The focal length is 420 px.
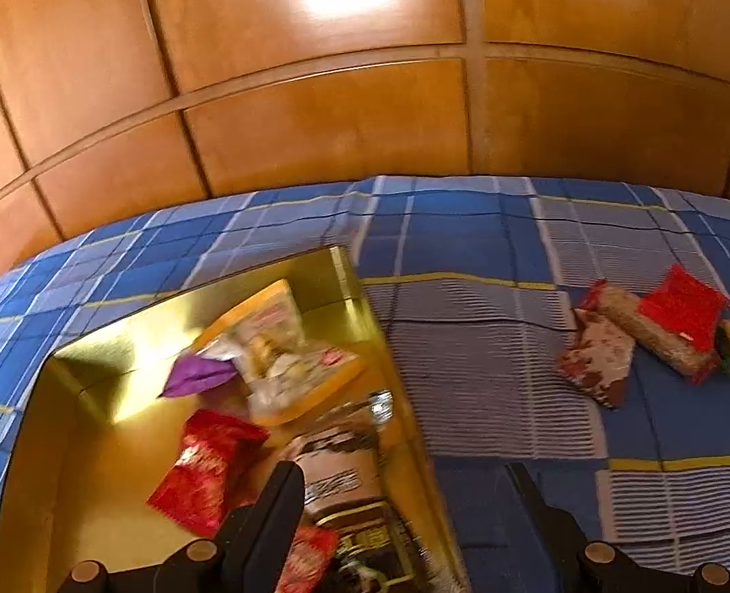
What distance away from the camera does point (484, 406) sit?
0.229 metres

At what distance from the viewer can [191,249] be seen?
448mm

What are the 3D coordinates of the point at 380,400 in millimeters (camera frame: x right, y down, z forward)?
(8, 54, 211)

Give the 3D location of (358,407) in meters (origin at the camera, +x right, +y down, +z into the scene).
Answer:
(-0.004, 0.058, 0.211)

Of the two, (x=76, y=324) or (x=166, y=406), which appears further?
(x=76, y=324)

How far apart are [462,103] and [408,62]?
8.1 cm

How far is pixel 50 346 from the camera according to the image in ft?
1.235

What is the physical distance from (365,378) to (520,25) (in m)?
0.418

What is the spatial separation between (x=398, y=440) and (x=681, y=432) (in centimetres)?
17.7

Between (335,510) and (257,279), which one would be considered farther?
(257,279)

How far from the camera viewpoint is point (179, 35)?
1.389 feet

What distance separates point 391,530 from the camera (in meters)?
0.154

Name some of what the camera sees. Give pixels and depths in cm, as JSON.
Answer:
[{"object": "gold box", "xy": [63, 496], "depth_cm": 22.4}]

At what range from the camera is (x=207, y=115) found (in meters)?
0.498

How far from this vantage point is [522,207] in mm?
401

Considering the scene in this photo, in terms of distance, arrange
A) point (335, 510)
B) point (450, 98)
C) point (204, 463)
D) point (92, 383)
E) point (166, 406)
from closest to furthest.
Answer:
point (335, 510)
point (204, 463)
point (166, 406)
point (92, 383)
point (450, 98)

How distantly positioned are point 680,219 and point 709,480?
0.324 m

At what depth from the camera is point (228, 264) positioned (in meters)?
0.397
